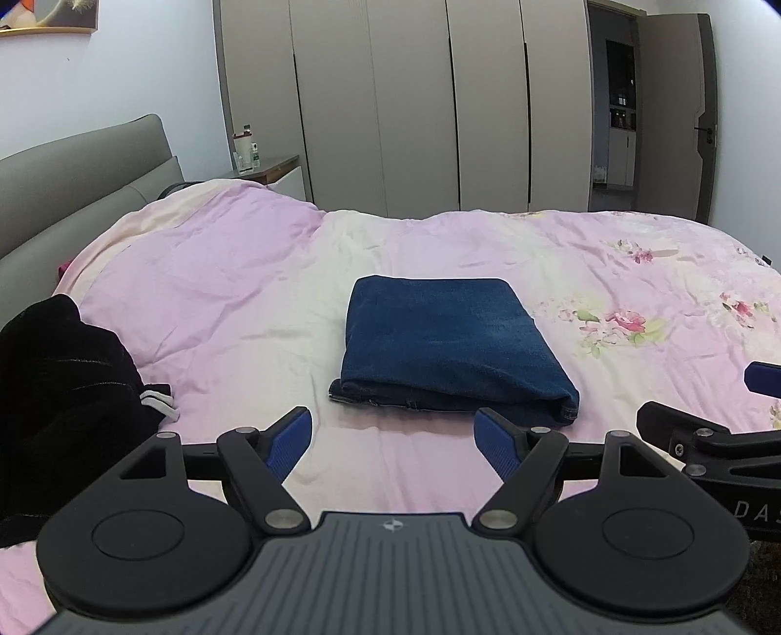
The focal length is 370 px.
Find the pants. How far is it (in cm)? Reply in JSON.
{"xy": [452, 349], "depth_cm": 42.3}
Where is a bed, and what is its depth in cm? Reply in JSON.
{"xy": [244, 293], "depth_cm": 60.7}
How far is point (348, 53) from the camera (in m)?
1.477
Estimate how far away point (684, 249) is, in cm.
74.1
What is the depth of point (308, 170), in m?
1.850
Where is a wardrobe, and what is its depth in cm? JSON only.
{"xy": [415, 98], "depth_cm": 162.7}
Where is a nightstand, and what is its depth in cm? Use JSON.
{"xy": [274, 169], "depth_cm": 139.6}
